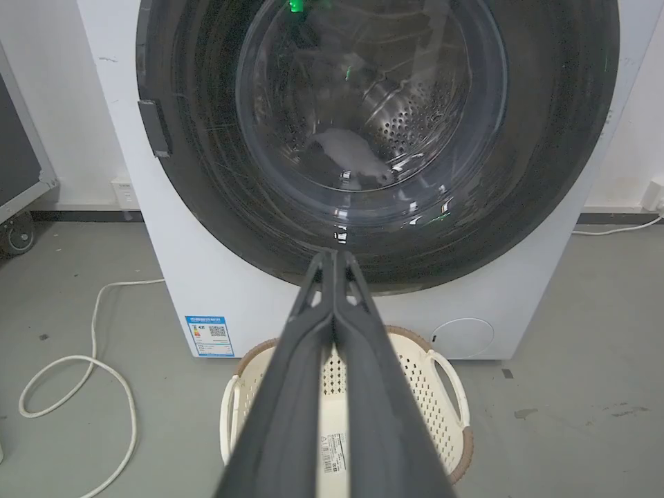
1. How far is the point at (211, 123) from me, looking through this camera (millimetres)?
390 millimetres
2. From where this photo was taken, how far away is the point at (81, 185) (millimetres)?
1085 millimetres
3. please estimate depth for the point at (102, 362)
Use millimetres.
686 millimetres
